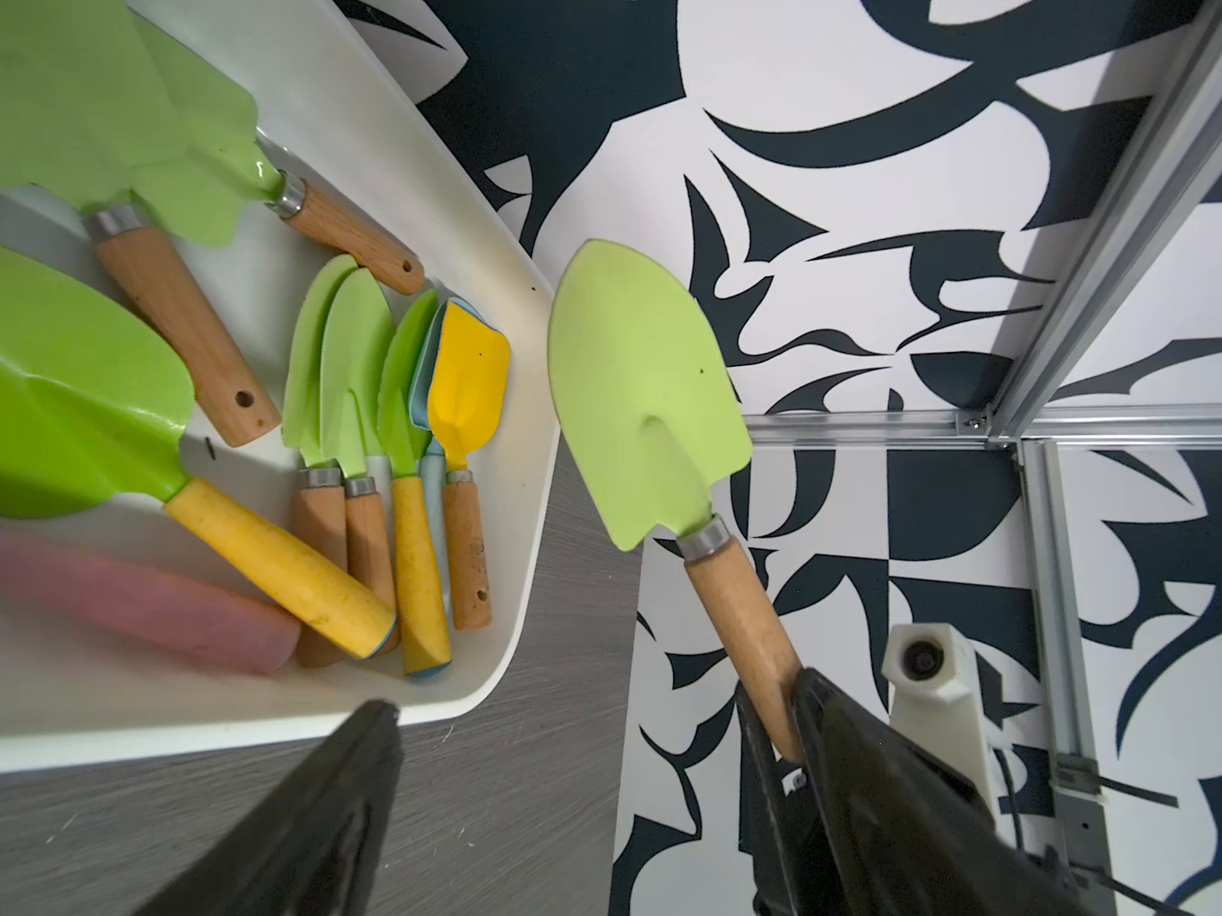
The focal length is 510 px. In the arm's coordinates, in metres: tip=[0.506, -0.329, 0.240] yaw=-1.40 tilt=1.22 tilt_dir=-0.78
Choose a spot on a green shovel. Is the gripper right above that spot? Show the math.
Green shovel: at (643, 396)
Where the gripper would land: (83, 629)
Gap right in the picture ≈ 0.075 m
Gap up in the picture ≈ 0.073 m
Picture right, in the arm's axes = (cos(yaw), sin(yaw)) = (cos(-1.40), sin(-1.40)) = (0.170, -0.985)
Picture up, in the arm's axes = (-sin(yaw), cos(yaw)) = (0.985, 0.170)
Move = gap right * picture right + gap up * picture up = 0.075 * (0.170, -0.985) + 0.073 * (0.985, 0.170) = (0.085, -0.061) m
Target = tip + move = (0.506, -0.329) + (0.085, -0.061) = (0.591, -0.390) m
Length of the move = sqrt(0.085^2 + (-0.061)^2) = 0.105 m
Lined up (within 0.02 m)? 0.105 >= 0.02, so no
